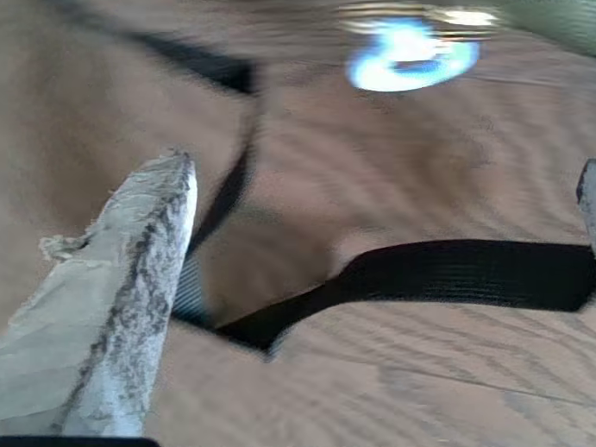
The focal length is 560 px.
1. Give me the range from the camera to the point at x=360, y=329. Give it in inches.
10.1 in from the camera.
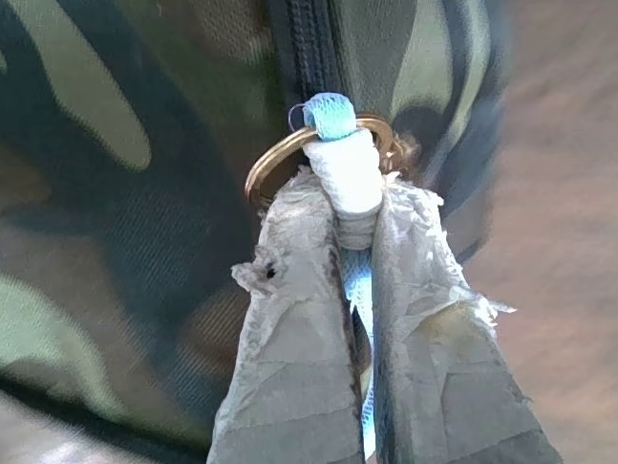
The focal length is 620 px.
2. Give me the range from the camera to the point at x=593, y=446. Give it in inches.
12.8 in from the camera.
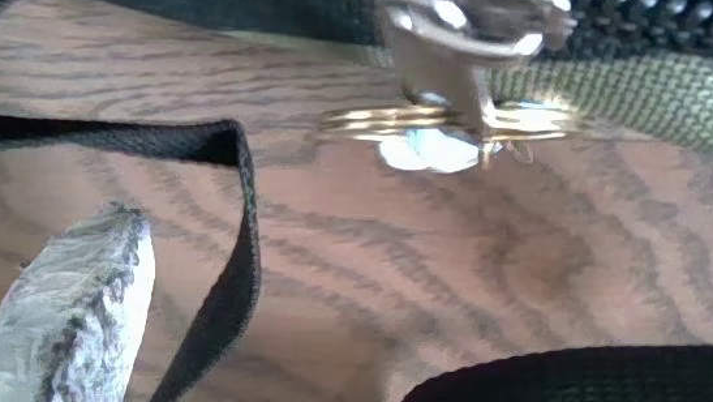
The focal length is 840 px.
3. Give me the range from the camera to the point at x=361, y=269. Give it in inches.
9.2 in from the camera.
